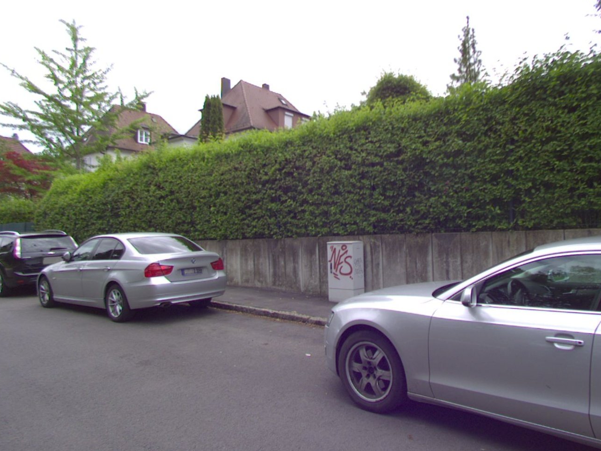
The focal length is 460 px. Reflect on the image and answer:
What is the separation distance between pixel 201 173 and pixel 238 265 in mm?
2690

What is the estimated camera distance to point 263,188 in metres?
10.4

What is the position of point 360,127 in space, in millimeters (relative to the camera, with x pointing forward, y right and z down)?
(8819, 1167, -1826)

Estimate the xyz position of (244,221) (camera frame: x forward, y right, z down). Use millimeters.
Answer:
(11064, -1299, -102)

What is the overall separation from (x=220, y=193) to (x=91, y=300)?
4.24 meters

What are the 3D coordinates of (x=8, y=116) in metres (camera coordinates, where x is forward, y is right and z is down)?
(29.54, -17.60, -6.45)

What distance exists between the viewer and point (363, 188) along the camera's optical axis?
872 centimetres

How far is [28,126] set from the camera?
2811 centimetres

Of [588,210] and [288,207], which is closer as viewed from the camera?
[588,210]

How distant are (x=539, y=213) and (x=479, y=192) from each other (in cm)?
106

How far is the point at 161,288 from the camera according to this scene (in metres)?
7.33

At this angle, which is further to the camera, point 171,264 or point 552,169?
point 171,264

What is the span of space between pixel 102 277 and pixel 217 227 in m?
3.97

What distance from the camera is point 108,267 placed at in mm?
7869

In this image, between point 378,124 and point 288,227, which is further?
point 288,227

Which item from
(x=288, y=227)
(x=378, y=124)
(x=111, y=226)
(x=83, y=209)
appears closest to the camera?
(x=378, y=124)

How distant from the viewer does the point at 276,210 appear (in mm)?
11540

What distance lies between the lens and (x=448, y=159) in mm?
7191

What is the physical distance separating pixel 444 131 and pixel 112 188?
1125 cm

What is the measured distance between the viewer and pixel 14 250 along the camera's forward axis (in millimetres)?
11376

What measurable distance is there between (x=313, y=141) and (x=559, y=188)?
5.01 meters

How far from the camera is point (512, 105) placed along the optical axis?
6759 millimetres

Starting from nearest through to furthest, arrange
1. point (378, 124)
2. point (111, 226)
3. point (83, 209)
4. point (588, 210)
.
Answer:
point (588, 210) < point (378, 124) < point (111, 226) < point (83, 209)
